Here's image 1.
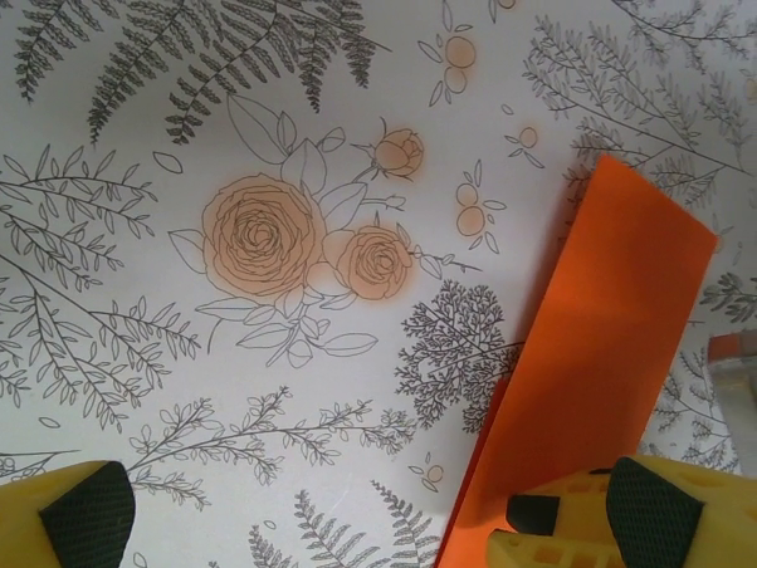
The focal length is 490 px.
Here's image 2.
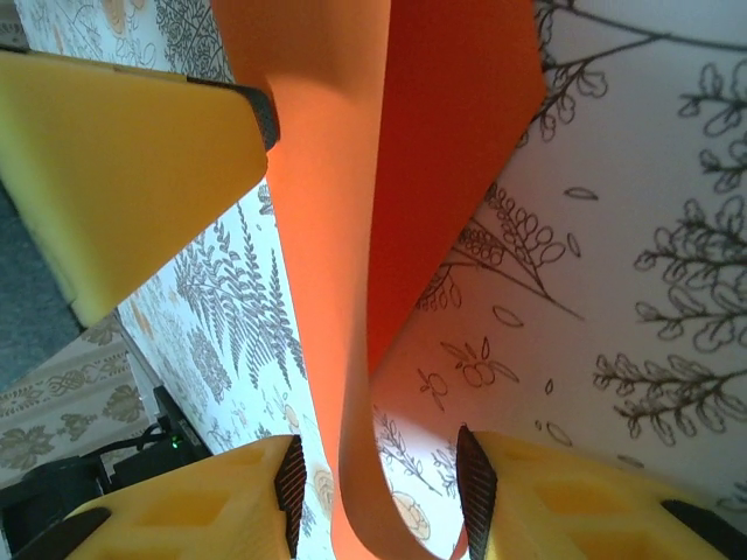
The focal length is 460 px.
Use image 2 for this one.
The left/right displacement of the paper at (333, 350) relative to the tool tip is 1.4 centimeters to the left.
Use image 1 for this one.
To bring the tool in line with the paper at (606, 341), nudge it right.
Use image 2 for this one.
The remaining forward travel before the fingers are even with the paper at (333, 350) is 4.4 centimeters.
